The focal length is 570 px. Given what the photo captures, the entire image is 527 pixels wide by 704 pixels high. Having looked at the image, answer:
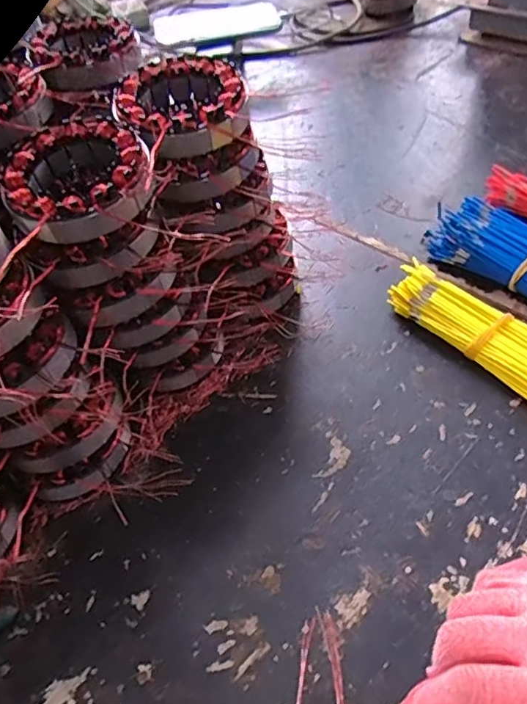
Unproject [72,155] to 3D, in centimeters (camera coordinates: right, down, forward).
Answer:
(-12.1, -12.4, 35.8)

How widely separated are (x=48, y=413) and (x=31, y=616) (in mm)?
127

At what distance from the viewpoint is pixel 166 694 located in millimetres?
313

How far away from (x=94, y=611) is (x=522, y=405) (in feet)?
1.05

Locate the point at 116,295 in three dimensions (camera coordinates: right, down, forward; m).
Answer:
(-0.092, -0.035, 0.353)

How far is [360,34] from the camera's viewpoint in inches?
33.59

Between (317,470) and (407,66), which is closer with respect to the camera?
(317,470)

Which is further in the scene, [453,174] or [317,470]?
[453,174]

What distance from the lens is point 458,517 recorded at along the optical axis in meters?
0.36

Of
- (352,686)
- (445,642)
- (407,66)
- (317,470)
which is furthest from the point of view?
(407,66)

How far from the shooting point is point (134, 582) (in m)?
0.36

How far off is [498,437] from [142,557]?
0.833ft

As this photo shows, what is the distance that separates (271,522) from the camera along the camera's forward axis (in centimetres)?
37.3

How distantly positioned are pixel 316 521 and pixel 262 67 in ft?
2.30

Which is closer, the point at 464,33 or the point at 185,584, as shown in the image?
the point at 185,584

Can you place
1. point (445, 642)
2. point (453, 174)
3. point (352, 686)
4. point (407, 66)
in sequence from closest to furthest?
point (445, 642), point (352, 686), point (453, 174), point (407, 66)

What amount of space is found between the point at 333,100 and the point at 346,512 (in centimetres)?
56.4

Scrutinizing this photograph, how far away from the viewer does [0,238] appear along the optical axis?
31.5 centimetres

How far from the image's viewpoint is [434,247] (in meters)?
0.51

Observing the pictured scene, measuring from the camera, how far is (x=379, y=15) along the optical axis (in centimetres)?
88.8

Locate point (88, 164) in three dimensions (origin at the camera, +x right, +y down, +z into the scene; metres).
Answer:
(-0.113, -0.121, 0.365)

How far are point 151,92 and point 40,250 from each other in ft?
0.47

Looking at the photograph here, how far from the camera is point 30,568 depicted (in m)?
0.37
